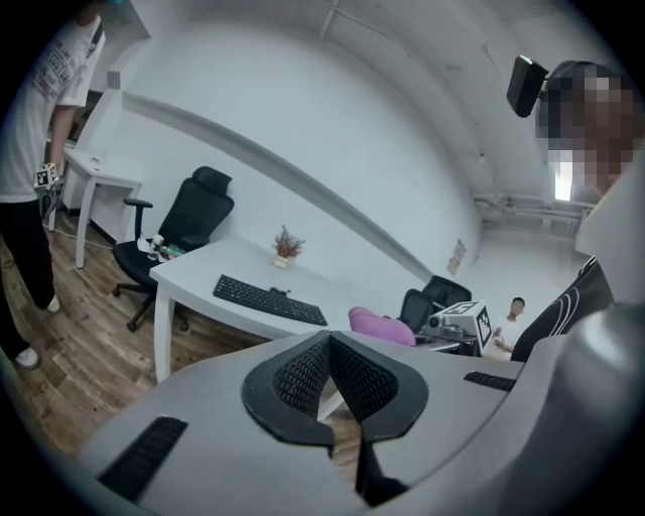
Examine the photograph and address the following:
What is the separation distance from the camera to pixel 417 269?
198.6cm

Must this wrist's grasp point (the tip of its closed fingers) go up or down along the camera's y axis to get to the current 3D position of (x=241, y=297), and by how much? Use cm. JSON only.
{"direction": "down", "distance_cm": 7.5}

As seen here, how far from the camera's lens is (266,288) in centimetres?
63.0

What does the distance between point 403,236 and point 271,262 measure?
1.39m

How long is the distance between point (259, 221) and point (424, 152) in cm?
203.2

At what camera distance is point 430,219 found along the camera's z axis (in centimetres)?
168.4

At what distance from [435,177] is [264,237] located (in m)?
2.15

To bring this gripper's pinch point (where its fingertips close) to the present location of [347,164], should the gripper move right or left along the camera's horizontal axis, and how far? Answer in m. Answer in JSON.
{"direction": "right", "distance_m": 0.182}

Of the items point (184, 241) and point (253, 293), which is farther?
point (184, 241)

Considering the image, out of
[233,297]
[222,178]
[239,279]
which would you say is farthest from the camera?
[222,178]

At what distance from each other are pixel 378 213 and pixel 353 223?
0.884 ft

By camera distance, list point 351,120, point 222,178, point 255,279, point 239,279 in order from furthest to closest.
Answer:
point 351,120 → point 222,178 → point 255,279 → point 239,279

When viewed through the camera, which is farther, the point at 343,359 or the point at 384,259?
the point at 384,259

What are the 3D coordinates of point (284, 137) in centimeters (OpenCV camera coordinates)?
(-32.6, -95.9, 101.1)

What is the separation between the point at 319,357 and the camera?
8.7cm

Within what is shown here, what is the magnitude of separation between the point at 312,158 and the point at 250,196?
0.61m

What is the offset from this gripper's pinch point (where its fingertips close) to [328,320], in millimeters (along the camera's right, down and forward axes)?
(3, 231, 542)

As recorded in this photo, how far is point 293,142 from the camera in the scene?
41.03 inches

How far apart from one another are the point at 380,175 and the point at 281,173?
36.53 inches

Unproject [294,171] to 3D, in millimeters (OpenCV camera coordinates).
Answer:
(-268, -748, 1213)

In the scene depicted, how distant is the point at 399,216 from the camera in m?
1.51

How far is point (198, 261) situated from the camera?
0.49 meters

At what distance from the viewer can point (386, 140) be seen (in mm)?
1267

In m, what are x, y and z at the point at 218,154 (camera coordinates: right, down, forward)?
(-0.916, -0.880, 0.996)

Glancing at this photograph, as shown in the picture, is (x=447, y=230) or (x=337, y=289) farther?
(x=447, y=230)

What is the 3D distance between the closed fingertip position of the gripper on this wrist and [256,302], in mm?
438

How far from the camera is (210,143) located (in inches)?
37.16
